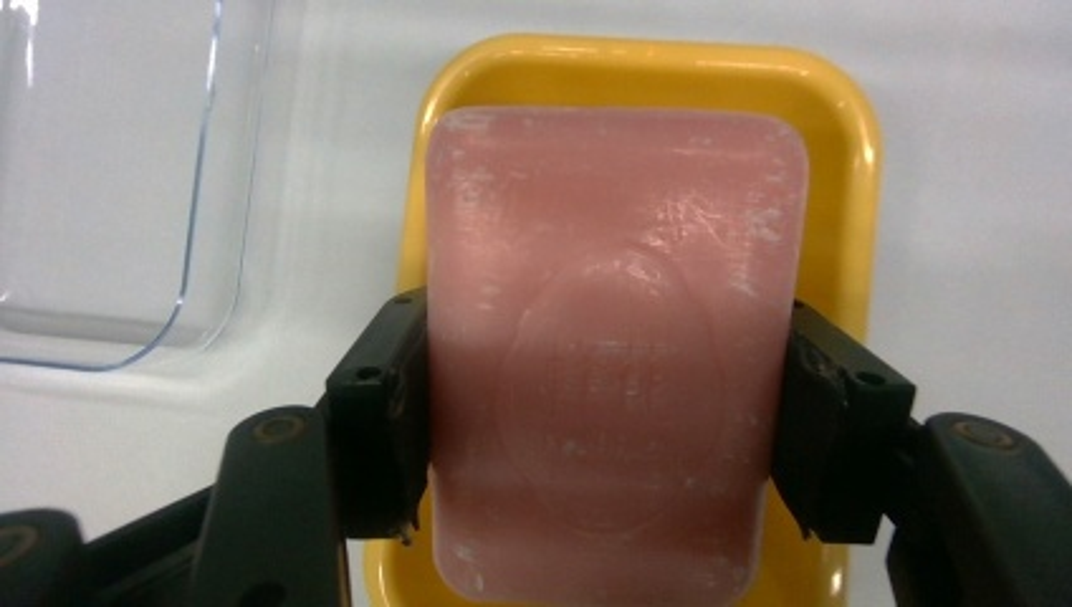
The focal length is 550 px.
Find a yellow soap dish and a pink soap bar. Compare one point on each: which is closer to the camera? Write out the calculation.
Yellow soap dish: pixel (840, 153), depth ≈ 10.7 cm
Pink soap bar: pixel (613, 342), depth ≈ 6.7 cm
Comparison: 6.7 < 10.7
Closer to the camera: pink soap bar
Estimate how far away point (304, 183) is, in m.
0.156
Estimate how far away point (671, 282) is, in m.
0.067
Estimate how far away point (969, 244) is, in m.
0.136
